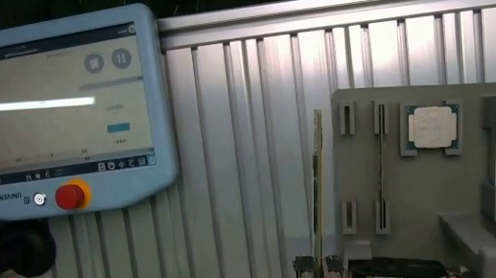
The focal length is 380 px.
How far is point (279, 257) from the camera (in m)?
0.457
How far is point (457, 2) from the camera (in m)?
0.403
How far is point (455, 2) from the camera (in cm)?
40.3
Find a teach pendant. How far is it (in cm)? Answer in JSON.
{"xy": [75, 108], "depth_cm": 44.0}
